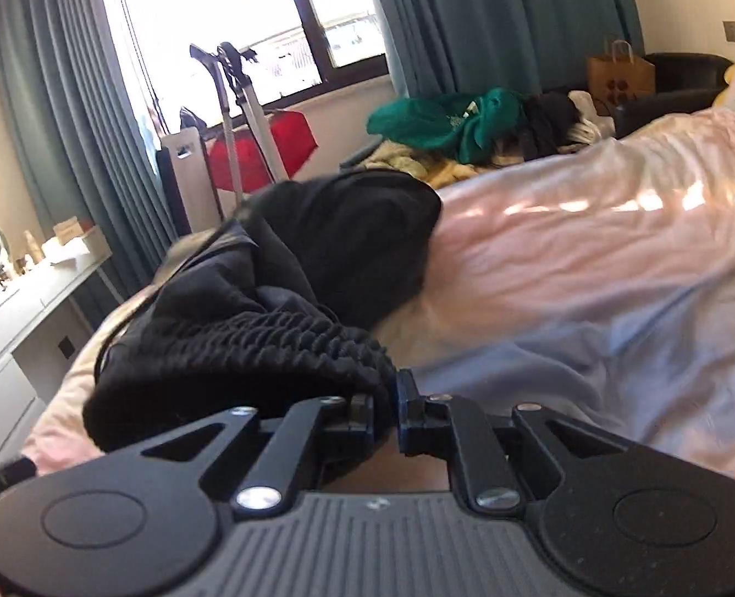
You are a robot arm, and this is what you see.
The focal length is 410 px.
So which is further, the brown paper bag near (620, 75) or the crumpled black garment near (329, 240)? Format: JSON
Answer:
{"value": "brown paper bag"}
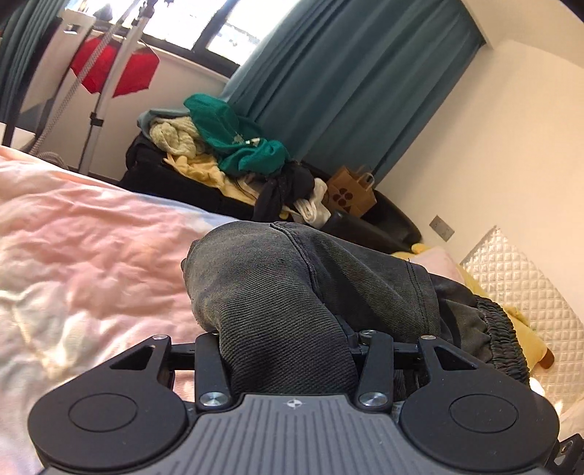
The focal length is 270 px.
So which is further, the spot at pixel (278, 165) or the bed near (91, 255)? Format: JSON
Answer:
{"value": "spot at pixel (278, 165)"}
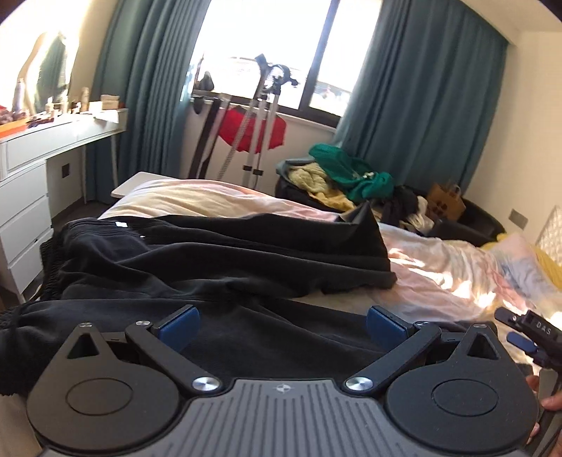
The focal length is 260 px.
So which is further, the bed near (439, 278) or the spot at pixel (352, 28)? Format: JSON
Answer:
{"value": "spot at pixel (352, 28)"}
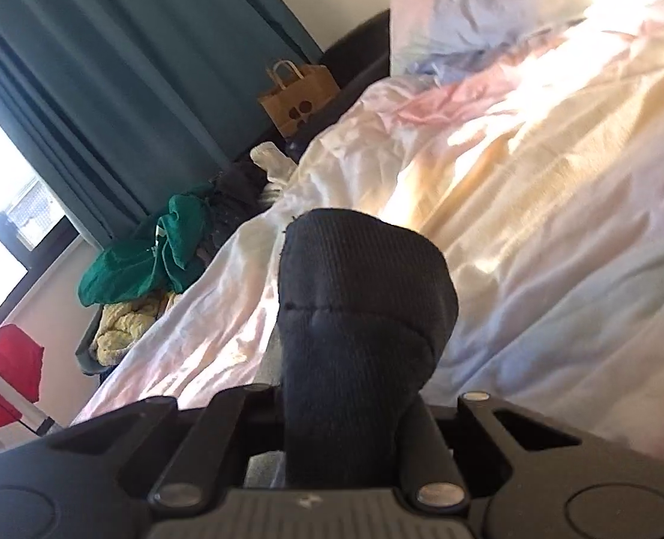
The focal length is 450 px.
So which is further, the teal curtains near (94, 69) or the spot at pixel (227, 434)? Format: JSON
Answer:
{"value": "teal curtains near (94, 69)"}
